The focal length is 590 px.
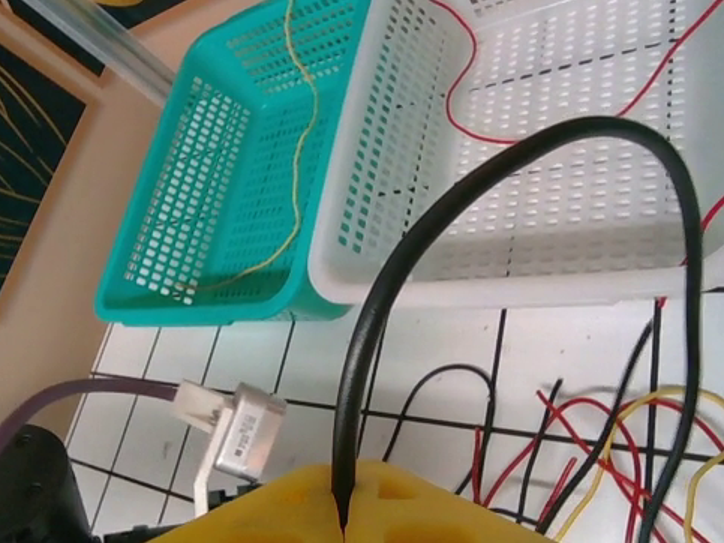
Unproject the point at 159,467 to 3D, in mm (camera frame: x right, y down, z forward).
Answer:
(-198, 191, 563)

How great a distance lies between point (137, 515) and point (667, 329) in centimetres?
48.5

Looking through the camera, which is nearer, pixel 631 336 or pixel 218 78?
pixel 631 336

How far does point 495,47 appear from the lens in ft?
1.786

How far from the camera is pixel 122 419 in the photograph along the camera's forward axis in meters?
0.626

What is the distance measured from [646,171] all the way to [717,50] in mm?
82

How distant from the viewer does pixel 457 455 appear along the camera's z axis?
0.407 metres

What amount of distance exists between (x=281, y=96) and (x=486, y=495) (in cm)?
50.1

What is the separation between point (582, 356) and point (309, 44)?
428 millimetres

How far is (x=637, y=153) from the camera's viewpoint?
424 mm

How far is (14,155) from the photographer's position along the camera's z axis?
0.701 metres

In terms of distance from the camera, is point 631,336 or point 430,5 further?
point 430,5

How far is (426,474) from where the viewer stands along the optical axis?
1.354 ft

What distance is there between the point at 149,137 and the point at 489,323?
629mm

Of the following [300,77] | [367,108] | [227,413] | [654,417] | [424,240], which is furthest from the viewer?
[300,77]

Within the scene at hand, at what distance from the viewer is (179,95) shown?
642mm

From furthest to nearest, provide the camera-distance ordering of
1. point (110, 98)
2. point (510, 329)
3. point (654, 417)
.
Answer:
point (110, 98) → point (510, 329) → point (654, 417)

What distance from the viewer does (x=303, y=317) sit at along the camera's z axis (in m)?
0.494

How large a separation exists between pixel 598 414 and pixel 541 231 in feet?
0.451

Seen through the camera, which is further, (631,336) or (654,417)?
(631,336)

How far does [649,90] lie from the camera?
1.442ft

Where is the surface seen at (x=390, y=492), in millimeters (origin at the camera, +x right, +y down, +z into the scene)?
(4, 30, 80)

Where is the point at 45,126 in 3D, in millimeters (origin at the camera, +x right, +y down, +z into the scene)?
(-404, -185, 732)
